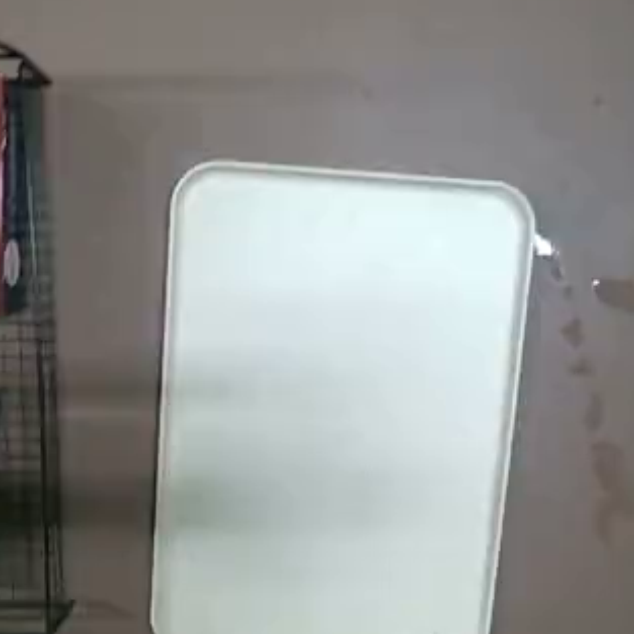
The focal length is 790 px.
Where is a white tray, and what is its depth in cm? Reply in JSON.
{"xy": [327, 416], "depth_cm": 60.5}
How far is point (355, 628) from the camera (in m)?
0.63
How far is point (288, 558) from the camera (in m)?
0.62
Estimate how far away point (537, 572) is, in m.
0.63
